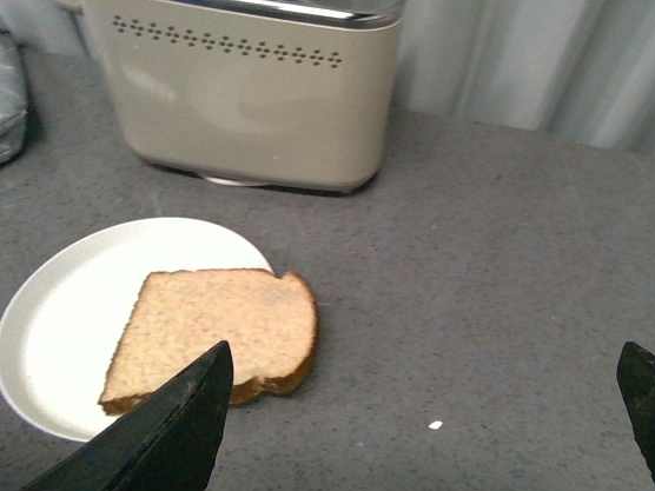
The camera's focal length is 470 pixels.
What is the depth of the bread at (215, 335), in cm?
31.3
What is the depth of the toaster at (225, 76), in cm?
38.5
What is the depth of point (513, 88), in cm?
57.9
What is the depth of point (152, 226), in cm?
38.9
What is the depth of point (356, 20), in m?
0.330
